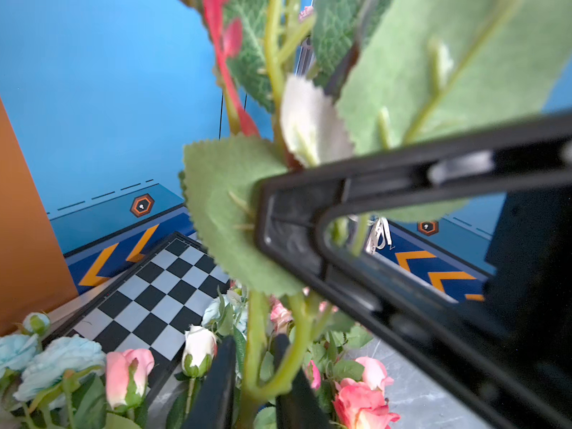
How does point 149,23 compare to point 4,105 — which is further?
point 149,23

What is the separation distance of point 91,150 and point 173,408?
0.343m

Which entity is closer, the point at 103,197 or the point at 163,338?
the point at 163,338

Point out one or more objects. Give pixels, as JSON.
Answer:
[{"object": "pink spray", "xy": [256, 319]}]

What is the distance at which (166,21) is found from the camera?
1.041ft

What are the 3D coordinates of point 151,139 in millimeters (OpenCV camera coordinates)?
(-228, -118, 378)

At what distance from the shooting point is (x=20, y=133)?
238 millimetres

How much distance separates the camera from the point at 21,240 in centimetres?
28.3

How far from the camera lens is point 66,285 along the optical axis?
0.364 metres

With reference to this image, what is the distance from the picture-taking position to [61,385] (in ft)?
0.758

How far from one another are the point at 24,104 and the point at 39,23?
0.081 metres

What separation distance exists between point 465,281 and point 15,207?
857 mm

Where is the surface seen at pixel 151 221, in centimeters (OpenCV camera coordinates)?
(-27.3, 1.2, 45.6)

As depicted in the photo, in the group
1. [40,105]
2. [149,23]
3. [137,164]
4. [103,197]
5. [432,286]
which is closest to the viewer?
[40,105]

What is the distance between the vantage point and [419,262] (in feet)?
2.197

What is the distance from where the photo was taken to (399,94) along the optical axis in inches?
2.06

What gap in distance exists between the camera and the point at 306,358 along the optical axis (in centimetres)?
34.7

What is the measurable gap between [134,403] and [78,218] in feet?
0.850
